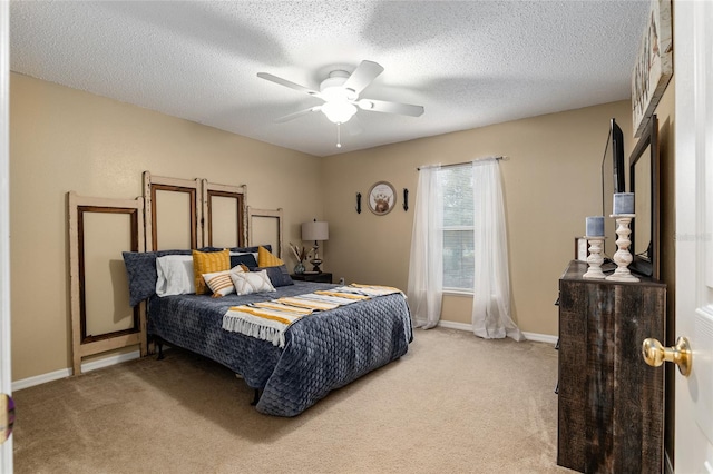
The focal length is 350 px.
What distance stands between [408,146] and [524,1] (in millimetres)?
2906

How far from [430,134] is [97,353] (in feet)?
14.3

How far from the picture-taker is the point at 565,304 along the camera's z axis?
1.82 meters

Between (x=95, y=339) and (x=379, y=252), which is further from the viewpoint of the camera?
(x=379, y=252)

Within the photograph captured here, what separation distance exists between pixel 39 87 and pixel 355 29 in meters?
2.72

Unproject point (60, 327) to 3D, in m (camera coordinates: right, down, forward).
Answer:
(-2.56, 0.78, 3.06)

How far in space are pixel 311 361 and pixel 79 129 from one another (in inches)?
117

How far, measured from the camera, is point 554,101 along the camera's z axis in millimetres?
3529

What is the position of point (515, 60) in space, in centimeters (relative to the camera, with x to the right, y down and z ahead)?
(121, -134, 269)

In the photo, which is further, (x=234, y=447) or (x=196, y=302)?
(x=196, y=302)

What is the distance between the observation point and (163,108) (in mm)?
3646

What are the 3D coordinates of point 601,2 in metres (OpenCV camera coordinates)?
(1.41, -1.35, 2.03)

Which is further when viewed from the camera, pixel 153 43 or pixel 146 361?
pixel 146 361

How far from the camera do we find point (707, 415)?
0.53 m

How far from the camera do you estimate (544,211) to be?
12.9ft

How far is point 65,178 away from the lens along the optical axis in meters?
3.10

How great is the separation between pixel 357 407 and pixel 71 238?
9.33ft

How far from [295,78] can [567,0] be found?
1963 millimetres

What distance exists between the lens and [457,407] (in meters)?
2.47

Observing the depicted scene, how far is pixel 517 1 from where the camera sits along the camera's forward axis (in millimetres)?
2021

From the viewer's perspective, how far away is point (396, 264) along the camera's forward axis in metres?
5.09

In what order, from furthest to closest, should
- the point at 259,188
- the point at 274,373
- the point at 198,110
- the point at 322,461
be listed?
1. the point at 259,188
2. the point at 198,110
3. the point at 274,373
4. the point at 322,461

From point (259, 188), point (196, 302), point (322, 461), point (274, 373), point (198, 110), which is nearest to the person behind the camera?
point (322, 461)
